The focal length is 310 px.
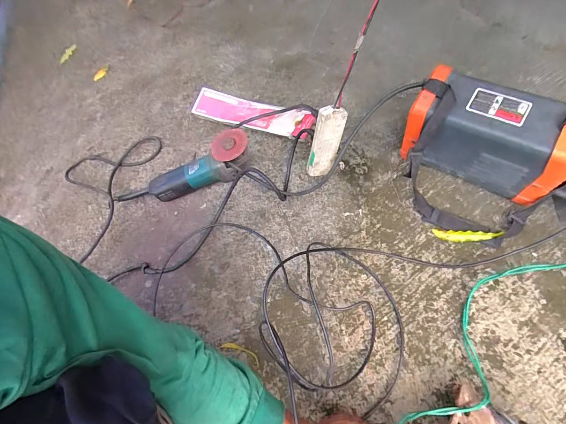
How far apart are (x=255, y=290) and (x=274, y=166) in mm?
295

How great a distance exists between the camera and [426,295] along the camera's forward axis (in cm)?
54.4

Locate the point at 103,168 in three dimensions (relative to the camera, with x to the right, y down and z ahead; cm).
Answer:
(-51.1, -12.3, 87.8)

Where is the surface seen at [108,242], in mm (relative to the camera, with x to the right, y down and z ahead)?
(-434, 75, 768)

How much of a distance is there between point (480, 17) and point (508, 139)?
54.3cm

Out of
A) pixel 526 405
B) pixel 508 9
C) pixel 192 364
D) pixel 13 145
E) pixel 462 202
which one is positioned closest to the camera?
pixel 192 364

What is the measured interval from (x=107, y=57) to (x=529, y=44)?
50.64 inches

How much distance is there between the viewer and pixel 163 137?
88.5 cm

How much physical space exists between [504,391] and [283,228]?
17.87 inches

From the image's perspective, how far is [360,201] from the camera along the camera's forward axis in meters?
0.643

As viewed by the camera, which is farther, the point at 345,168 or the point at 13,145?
the point at 13,145

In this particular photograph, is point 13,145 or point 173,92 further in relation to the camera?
point 13,145

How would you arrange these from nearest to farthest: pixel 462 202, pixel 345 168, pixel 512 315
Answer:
pixel 512 315, pixel 462 202, pixel 345 168

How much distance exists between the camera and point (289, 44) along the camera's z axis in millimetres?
906

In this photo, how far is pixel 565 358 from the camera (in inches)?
18.91

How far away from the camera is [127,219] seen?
0.780 m

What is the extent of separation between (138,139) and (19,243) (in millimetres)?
746

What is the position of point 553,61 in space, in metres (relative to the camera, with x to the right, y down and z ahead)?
(0.625, -0.348, 0.712)

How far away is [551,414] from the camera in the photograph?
45.8cm

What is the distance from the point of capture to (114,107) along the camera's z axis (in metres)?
0.991

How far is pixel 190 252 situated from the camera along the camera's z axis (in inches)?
27.14

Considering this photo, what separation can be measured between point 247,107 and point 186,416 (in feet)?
2.207

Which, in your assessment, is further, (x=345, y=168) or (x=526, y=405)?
(x=345, y=168)
